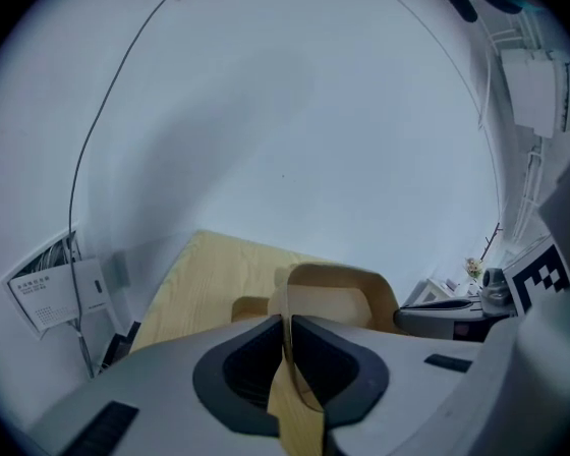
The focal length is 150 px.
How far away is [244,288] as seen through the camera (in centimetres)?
32.3

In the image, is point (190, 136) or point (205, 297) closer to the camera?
point (205, 297)

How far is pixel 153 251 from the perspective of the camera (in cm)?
45.7

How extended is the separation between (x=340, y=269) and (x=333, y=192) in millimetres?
420

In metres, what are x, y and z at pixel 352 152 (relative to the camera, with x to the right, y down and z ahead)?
(0.231, -0.265, 0.477)

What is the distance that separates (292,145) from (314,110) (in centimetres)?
13.0

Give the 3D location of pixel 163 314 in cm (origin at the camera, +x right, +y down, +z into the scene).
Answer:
(-19.9, 13.7, 19.1)

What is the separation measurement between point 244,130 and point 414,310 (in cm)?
53.1

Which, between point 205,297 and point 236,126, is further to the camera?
point 236,126

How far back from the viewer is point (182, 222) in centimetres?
45.1

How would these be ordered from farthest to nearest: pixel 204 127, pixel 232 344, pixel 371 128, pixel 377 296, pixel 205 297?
pixel 371 128, pixel 204 127, pixel 205 297, pixel 377 296, pixel 232 344

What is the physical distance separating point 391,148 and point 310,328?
0.685m

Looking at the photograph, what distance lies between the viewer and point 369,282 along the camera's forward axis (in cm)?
17.1

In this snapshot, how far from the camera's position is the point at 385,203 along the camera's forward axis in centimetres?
58.2

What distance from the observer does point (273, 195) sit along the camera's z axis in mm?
485

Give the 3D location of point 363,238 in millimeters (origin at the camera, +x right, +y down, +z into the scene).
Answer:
(347, 45, 629)

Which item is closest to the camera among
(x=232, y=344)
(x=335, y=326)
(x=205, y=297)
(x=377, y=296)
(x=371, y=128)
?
(x=232, y=344)

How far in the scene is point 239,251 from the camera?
0.442m

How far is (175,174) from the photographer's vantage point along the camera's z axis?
39.6 cm

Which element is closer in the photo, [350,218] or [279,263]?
[279,263]

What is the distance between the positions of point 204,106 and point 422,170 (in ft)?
2.976

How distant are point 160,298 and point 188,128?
43.3 cm

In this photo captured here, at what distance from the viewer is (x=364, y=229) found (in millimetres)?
611
